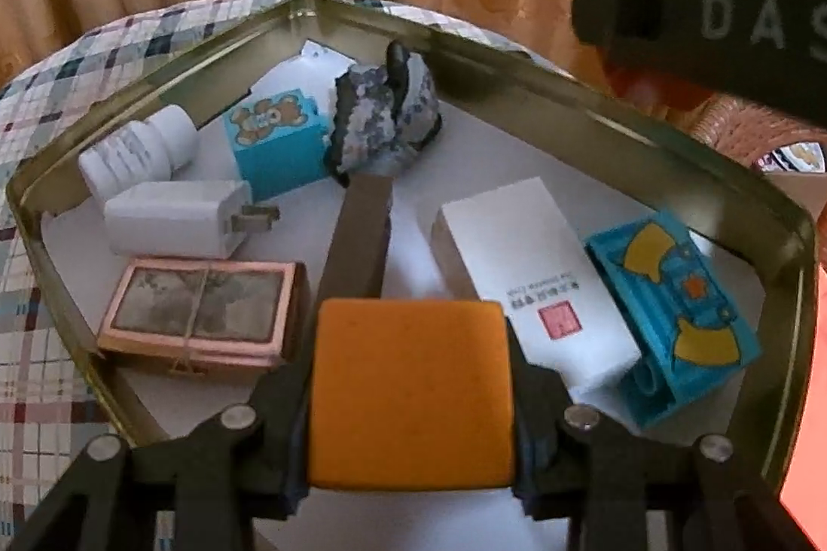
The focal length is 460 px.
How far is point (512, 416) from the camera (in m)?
0.080
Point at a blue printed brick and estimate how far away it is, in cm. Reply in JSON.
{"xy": [672, 302], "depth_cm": 12.5}
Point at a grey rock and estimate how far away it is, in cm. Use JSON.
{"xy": [382, 111], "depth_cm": 18.8}
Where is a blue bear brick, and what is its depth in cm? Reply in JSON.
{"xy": [273, 141], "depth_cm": 18.1}
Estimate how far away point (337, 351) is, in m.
0.087
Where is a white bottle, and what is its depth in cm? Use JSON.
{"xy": [137, 156], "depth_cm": 17.7}
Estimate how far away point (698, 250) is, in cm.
13.6
